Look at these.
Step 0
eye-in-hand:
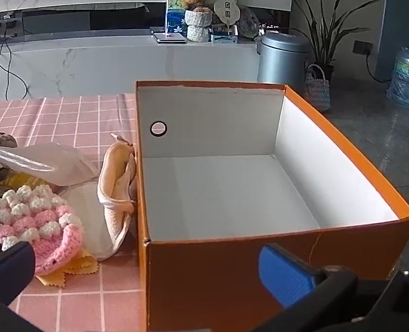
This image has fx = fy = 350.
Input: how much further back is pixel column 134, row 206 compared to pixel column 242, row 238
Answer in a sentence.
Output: How much farther pixel column 134, row 206 is than pixel column 242, row 238 from the camera: 0.112 meters.
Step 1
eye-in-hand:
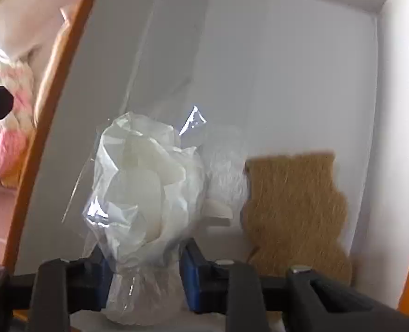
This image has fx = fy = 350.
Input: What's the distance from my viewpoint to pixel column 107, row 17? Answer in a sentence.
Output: The range from the camera to pixel column 107, row 17 is 0.210 meters.
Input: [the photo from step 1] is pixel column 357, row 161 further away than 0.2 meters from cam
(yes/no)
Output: yes
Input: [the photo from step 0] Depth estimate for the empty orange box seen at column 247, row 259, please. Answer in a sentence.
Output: The empty orange box seen at column 247, row 259 appears at a camera distance of 0.212 meters.
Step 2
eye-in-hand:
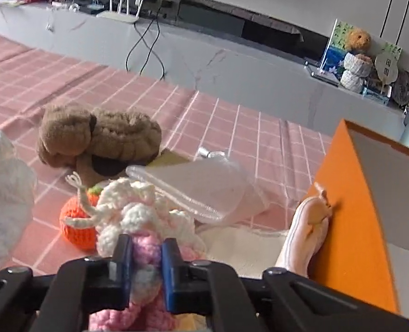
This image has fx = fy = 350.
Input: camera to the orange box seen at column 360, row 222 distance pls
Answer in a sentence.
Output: In camera coordinates, the orange box seen at column 360, row 222 has a depth of 0.200 meters.
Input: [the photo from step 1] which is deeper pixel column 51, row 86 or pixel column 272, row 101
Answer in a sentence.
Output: Of pixel column 51, row 86 and pixel column 272, row 101, the more distant from the viewpoint is pixel column 272, row 101.
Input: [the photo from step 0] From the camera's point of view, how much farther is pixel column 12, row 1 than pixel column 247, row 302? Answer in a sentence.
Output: Subtracting the depth of pixel column 247, row 302 from that of pixel column 12, row 1 gives 1.276 meters.
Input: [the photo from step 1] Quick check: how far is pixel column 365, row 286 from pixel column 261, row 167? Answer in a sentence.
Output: Measured point to point, pixel column 365, row 286 and pixel column 261, row 167 are 0.113 meters apart.
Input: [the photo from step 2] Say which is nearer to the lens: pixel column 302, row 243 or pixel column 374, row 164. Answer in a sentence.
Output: Of pixel column 302, row 243 and pixel column 374, row 164, the camera is closer to pixel column 302, row 243.
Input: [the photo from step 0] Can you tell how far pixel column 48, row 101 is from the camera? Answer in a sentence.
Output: From where the picture was taken, pixel column 48, row 101 is about 0.660 meters away.
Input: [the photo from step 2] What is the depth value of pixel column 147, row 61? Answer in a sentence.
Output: The picture puts pixel column 147, row 61 at a depth of 1.598 meters.
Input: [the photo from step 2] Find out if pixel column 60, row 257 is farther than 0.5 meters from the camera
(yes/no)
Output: no
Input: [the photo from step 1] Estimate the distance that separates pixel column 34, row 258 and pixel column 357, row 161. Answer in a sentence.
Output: The vector from pixel column 34, row 258 to pixel column 357, row 161 has a length of 0.248 meters.
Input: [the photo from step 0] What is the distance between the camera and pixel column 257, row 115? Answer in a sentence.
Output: Along the camera's viewing axis, pixel column 257, row 115 is 0.496 meters out.
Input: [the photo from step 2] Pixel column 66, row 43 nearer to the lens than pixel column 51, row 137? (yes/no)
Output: no
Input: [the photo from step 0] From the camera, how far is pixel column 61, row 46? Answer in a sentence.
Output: The picture puts pixel column 61, row 46 at a depth of 1.529 meters.
